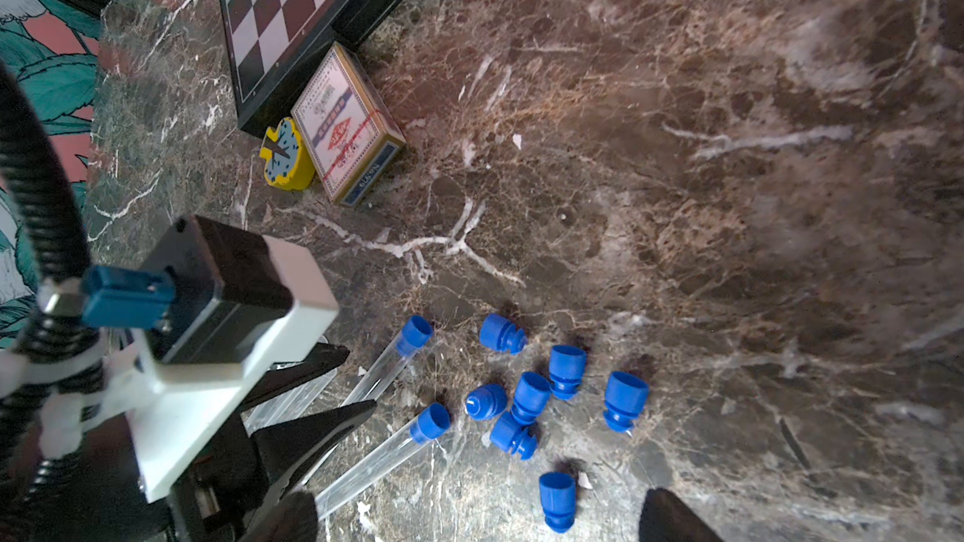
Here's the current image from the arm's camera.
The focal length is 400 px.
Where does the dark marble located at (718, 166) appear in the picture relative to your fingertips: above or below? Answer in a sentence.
The dark marble located at (718, 166) appears above the fingertips in the picture.
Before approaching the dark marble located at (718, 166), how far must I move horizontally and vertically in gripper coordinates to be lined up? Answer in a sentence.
The alignment correction needed for the dark marble located at (718, 166) in the gripper's frame is 9.7 cm right and 5.7 cm up.
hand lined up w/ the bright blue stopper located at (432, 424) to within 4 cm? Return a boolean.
false
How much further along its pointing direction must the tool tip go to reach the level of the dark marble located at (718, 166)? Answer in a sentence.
The approach depth from the fingertips to the dark marble located at (718, 166) is about 10.0 cm.
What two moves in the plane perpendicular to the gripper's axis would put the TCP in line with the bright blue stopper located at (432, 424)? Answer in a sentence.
In the gripper's own frame, pointing the fingers straight at the bright blue stopper located at (432, 424) calls for a shift of 2.2 cm left and 6.6 cm down.
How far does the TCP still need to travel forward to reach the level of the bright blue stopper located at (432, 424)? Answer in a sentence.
Ignoring sideways offset, the bright blue stopper located at (432, 424) is ahead of the fingertips along the approach axis by 9.3 cm.
